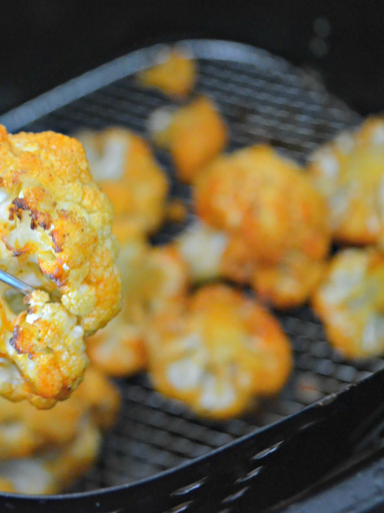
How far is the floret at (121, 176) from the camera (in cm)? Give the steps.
Opposite edges: (107, 128), (150, 233)
Real span ≈ 3.6 cm
Span in the image = sqrt((150 - 107)^2 + (233 - 128)^2) = 113 px
Focal length ≈ 1030 px
Depth = focal length * real span / span in the image = 1030 * 3.6 / 113 = 32.8 cm
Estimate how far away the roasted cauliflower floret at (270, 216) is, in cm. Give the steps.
Opposite edges: (267, 145), (269, 304)
Real span ≈ 4.7 cm
Span in the image = sqrt((269 - 267)^2 + (304 - 145)^2) = 159 px
Depth = focal length * real span / span in the image = 1030 * 4.7 / 159 = 30.4 cm
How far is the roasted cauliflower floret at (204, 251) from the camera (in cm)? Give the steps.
Opposite edges: (200, 220), (200, 282)
Real span ≈ 1.9 cm
Span in the image = 282 - 220 = 62 px
Depth = focal length * real span / span in the image = 1030 * 1.9 / 62 = 31.6 cm
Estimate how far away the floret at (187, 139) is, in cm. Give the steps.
Opposite edges: (156, 109), (199, 172)
Real span ≈ 2.5 cm
Span in the image = sqrt((199 - 156)^2 + (172 - 109)^2) = 76 px
Depth = focal length * real span / span in the image = 1030 * 2.5 / 76 = 33.9 cm
